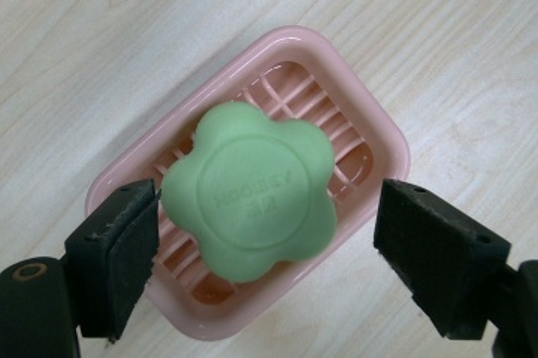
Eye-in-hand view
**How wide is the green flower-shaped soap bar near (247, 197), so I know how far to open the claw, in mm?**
Just about 56 mm.

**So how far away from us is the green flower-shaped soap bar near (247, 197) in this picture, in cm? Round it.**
About 11 cm from the camera.

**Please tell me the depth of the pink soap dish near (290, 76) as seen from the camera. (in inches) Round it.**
It's 6 in away.

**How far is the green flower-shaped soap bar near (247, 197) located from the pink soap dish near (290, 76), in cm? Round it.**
Close to 7 cm.

